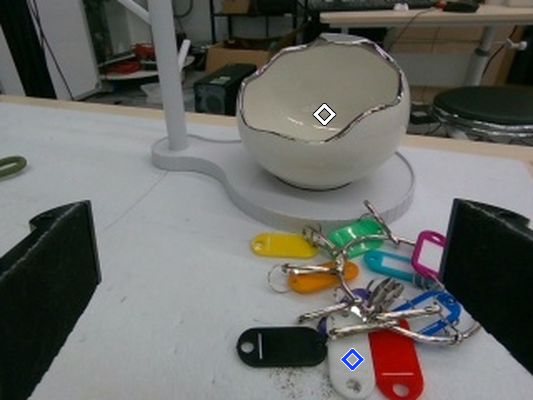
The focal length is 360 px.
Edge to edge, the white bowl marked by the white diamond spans 12.3 cm.
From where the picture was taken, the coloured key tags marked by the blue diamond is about 18.2 cm away.
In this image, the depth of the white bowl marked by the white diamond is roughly 33.2 cm.
